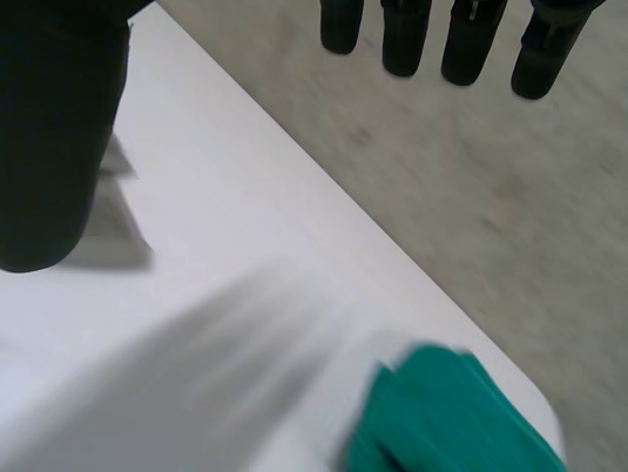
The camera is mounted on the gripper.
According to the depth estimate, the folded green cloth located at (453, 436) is 292 millimeters from the camera.
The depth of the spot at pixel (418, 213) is 628 millimeters.
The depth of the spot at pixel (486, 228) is 597 millimeters.
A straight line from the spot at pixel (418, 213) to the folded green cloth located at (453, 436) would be 375 millimeters long.
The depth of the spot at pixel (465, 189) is 595 millimeters.
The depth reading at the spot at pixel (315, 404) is 317 millimeters.
